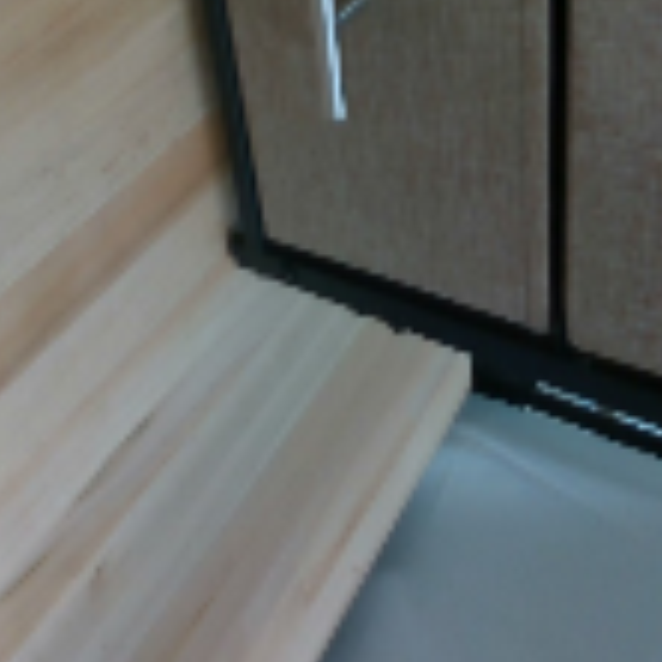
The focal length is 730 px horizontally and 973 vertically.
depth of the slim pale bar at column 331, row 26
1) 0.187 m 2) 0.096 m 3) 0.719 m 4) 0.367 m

4) 0.367 m

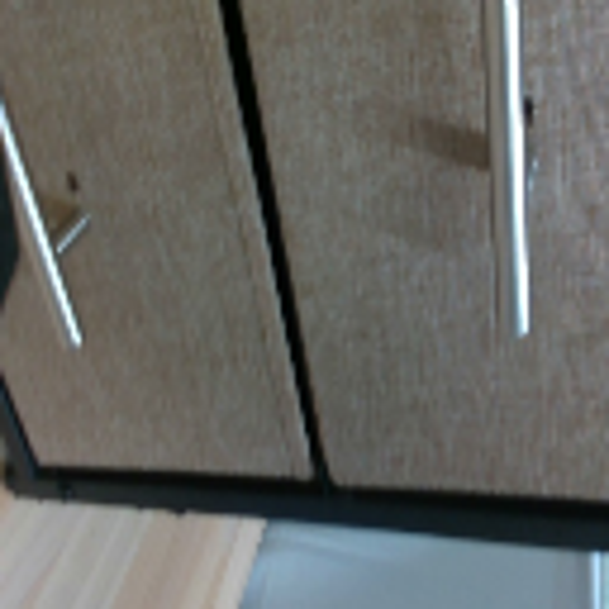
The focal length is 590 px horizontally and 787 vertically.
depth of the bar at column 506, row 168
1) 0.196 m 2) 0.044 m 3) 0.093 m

1) 0.196 m

